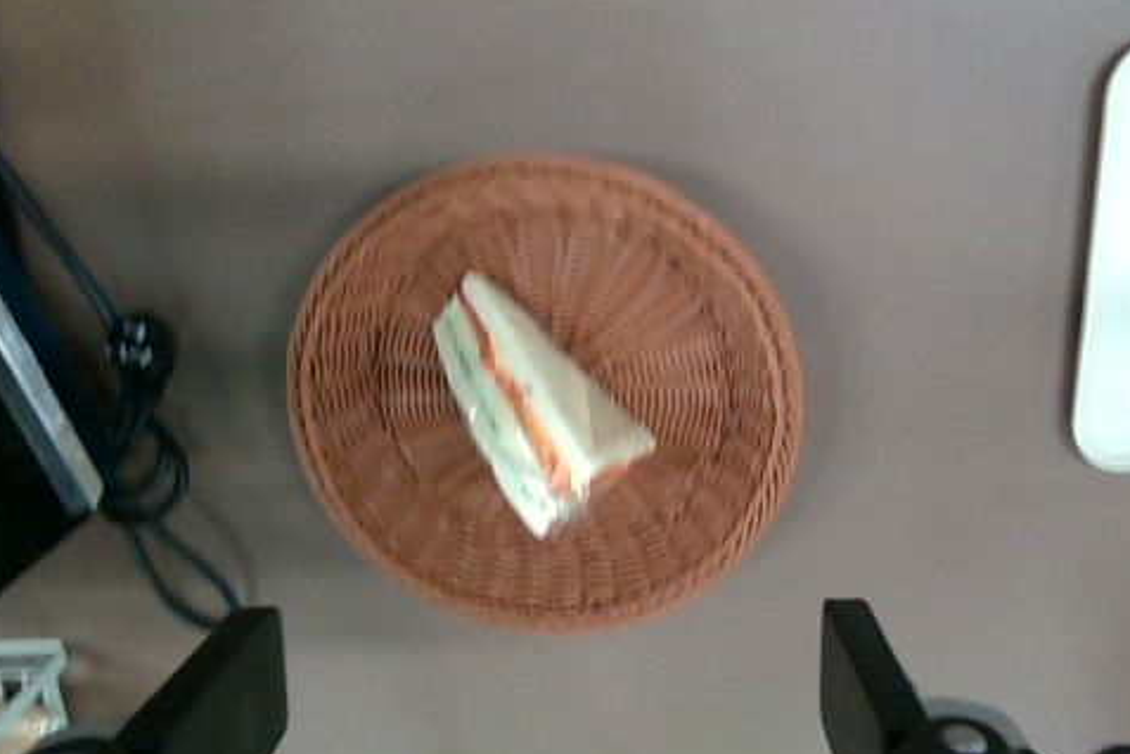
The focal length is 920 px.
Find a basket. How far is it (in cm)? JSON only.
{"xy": [384, 484], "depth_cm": 56.5}
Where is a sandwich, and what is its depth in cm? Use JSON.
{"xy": [527, 404], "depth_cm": 47.3}
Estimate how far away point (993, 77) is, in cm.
51.9
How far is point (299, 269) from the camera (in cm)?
55.3
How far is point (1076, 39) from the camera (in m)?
0.512
